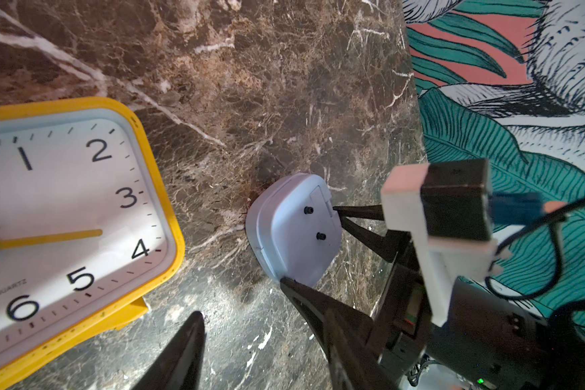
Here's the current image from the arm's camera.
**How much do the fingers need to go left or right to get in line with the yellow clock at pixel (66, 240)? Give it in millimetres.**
About 97 mm to the left.

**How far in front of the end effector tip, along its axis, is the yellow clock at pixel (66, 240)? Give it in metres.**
0.03 m forward.

